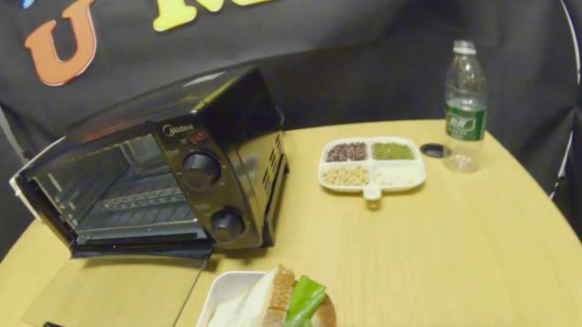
- the round wooden table at (x=469, y=265) / the point at (x=370, y=19) distance: 591 millimeters
- the point at (x=90, y=80) vs the point at (x=74, y=170) farther: the point at (x=90, y=80)
- sensor-to-round wooden table at (x=469, y=265) distance: 246 millimeters
- camera depth of the point at (x=35, y=312): 282 millimeters
- the point at (x=370, y=19) camera distance: 575 millimeters
